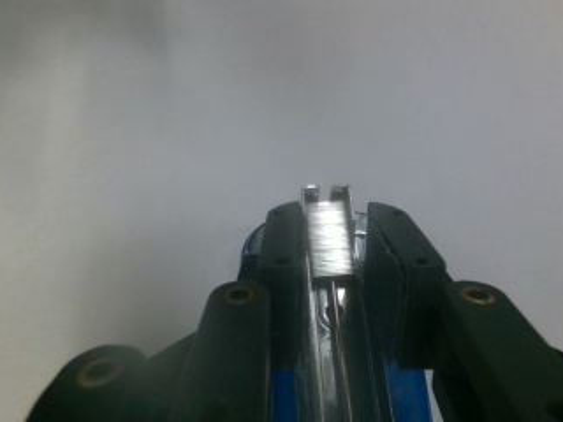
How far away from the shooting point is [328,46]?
0.208 metres

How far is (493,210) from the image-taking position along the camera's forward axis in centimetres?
15.5

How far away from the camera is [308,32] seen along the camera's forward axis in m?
0.214

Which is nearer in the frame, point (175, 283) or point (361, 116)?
point (175, 283)

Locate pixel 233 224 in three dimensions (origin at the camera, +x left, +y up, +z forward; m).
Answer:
(0.019, -0.005, 0.156)

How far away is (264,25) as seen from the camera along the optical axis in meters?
0.218

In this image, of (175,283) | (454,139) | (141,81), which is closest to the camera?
(175,283)

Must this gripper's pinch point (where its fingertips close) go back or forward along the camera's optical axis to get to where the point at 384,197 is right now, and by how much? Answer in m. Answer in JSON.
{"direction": "forward", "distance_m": 0.048}

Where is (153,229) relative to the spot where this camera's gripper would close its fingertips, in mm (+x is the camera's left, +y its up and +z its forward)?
(65, -1, 44)

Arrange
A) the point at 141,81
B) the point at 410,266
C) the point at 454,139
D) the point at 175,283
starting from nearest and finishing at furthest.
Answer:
the point at 410,266, the point at 175,283, the point at 454,139, the point at 141,81

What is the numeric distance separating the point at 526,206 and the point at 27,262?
7.93 inches

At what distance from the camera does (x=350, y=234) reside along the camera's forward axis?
0.305ft

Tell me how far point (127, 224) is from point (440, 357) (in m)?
0.130

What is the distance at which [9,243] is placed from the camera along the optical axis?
0.507 ft

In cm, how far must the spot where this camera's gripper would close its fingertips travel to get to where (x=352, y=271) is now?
2.4

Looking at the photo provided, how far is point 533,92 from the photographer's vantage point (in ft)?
0.614

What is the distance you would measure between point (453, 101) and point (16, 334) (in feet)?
0.685

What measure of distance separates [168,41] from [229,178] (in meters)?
0.100

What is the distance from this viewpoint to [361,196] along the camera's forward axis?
0.526 feet

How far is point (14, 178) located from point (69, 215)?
0.034 meters

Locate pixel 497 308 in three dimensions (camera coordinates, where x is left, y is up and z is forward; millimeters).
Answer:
(-36, -16, 62)

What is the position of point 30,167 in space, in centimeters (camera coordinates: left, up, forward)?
(11.0, 1.9, 17.2)

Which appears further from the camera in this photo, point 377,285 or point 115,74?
point 115,74

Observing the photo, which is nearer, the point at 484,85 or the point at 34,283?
the point at 34,283

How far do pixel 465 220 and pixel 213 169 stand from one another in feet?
0.356

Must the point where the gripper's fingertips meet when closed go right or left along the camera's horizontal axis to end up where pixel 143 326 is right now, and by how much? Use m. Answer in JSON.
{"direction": "left", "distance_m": 0.063}

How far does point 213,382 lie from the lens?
49 millimetres
